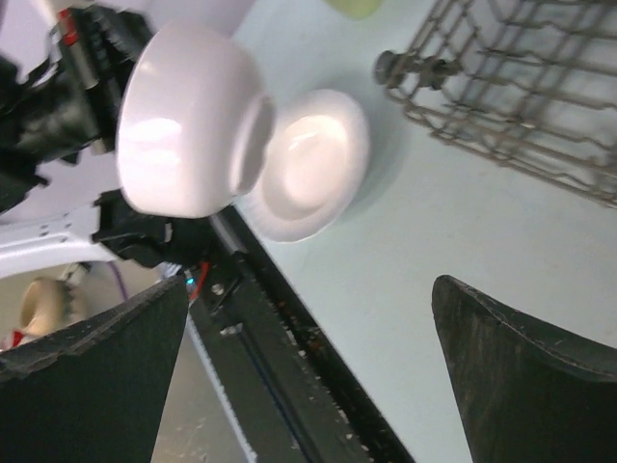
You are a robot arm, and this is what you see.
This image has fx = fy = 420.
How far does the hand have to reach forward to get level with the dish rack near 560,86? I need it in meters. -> 0.237m
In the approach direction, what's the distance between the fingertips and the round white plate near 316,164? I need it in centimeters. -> 30.6cm
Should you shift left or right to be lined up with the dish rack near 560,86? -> right
